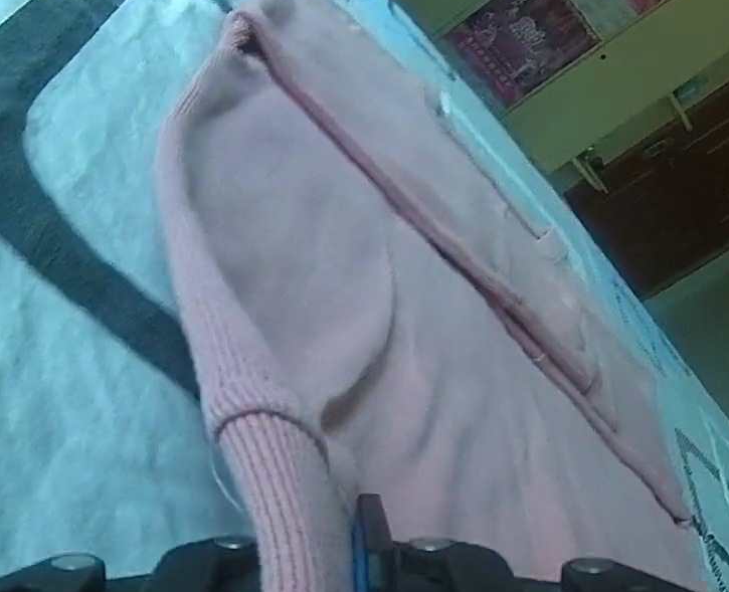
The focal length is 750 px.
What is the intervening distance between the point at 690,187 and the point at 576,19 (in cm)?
132.0

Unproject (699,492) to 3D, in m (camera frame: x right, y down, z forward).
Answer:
(0.352, 0.202, 0.712)

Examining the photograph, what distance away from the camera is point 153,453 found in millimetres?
167

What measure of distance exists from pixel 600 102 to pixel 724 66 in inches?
30.45

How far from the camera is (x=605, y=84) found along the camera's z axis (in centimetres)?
279.2

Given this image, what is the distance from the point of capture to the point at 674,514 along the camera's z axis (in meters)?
0.54

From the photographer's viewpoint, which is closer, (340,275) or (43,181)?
(43,181)

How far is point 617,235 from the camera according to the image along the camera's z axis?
370.9 cm

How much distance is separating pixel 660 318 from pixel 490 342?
379.2 centimetres

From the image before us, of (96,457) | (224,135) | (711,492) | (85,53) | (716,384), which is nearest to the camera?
(96,457)

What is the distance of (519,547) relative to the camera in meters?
0.30

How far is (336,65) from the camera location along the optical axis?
44.8cm

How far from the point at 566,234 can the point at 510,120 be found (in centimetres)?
221.1

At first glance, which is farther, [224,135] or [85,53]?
[224,135]

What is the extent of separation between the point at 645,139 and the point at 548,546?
3.41 metres

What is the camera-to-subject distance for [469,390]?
34.4 centimetres

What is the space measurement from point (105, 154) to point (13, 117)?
0.03 meters

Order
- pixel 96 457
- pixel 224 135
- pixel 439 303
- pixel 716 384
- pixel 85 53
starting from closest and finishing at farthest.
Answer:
pixel 96 457 < pixel 85 53 < pixel 224 135 < pixel 439 303 < pixel 716 384

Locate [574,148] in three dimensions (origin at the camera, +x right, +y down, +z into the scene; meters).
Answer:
(0.863, -0.610, 2.966)

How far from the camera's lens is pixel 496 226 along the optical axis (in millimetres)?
514

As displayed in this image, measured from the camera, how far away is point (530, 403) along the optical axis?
0.40 meters

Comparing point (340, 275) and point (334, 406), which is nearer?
point (334, 406)

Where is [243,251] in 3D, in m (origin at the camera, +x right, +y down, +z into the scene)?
(-0.040, -0.015, 0.248)
